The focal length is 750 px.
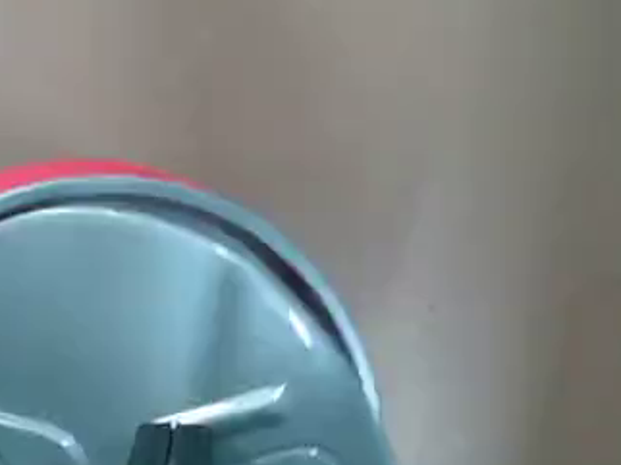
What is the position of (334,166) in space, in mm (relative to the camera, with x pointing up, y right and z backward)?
(40, 13, -461)

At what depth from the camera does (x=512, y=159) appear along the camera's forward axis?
0.518m

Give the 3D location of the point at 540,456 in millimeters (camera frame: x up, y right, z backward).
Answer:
(-151, 153, -527)

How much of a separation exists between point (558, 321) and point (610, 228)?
7.8cm

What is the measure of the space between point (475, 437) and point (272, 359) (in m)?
0.345

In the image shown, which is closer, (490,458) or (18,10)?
(18,10)

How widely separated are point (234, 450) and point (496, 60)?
0.391 metres

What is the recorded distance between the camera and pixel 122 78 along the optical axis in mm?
404

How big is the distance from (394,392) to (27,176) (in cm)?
33.4

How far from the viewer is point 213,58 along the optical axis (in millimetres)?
427

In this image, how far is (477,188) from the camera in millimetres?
506

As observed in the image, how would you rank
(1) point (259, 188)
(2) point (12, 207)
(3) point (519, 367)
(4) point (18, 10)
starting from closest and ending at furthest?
(2) point (12, 207) < (4) point (18, 10) < (1) point (259, 188) < (3) point (519, 367)

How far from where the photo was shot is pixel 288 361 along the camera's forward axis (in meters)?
0.195

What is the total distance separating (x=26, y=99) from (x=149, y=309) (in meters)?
0.239

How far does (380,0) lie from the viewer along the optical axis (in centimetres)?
47.6

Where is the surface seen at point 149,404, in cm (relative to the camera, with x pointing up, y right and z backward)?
(-4.4, -4.2, -19.0)

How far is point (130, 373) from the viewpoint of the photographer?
0.619 ft

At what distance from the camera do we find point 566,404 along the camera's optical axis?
0.536m

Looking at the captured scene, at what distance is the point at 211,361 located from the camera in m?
0.193

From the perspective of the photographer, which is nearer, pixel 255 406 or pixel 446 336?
pixel 255 406

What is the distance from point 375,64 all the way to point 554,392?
254 millimetres

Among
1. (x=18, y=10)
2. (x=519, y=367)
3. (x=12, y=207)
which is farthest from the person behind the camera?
(x=519, y=367)

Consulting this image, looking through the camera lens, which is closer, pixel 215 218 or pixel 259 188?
pixel 215 218
